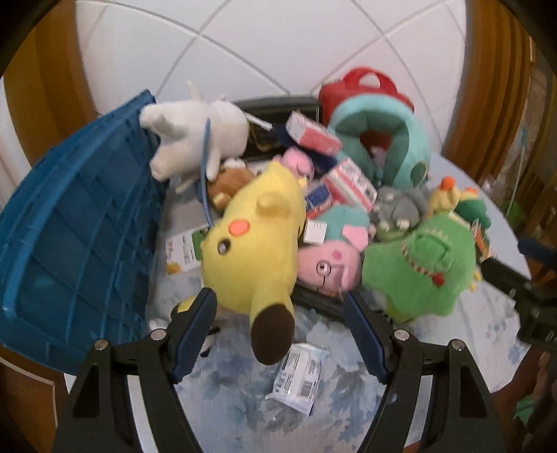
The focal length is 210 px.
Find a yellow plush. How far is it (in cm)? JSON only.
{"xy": [255, 240], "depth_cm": 23.4}
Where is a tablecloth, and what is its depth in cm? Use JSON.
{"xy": [243, 400], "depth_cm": 24.8}
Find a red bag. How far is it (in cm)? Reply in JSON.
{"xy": [366, 86], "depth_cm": 47.2}
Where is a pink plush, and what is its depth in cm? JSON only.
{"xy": [328, 266], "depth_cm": 32.0}
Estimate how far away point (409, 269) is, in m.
0.26
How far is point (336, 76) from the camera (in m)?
0.55
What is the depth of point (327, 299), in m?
0.32
